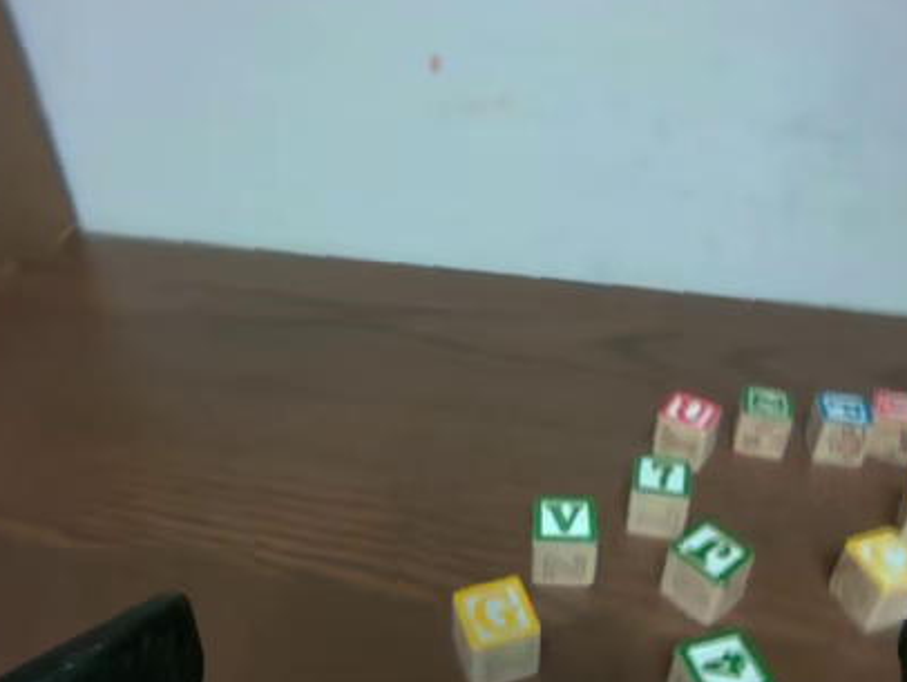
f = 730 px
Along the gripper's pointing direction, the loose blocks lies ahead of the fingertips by 7.2 inches.
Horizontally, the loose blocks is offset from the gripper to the right.
